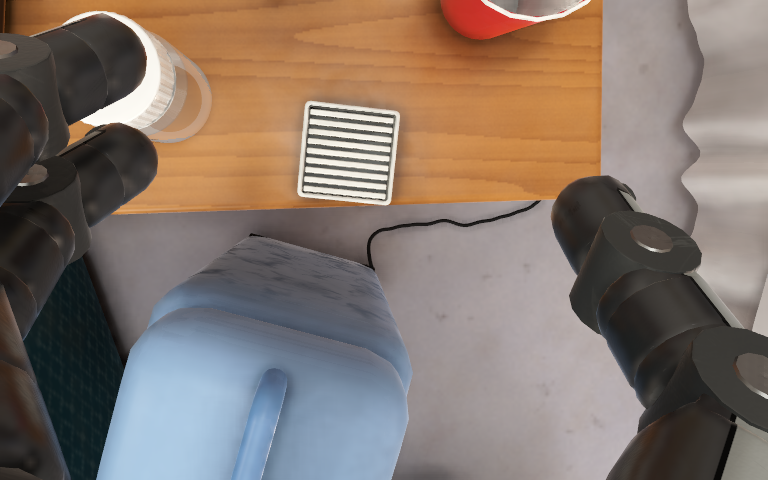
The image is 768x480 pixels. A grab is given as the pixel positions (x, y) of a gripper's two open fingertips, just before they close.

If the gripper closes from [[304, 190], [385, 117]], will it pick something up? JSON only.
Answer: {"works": false, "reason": "too_narrow"}

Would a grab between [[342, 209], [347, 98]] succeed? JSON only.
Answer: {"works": true}

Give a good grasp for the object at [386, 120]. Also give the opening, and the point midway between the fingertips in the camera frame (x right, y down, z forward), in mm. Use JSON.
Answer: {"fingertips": [[286, 147], [409, 160]], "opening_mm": 88, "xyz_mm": [-26, -61, 423]}

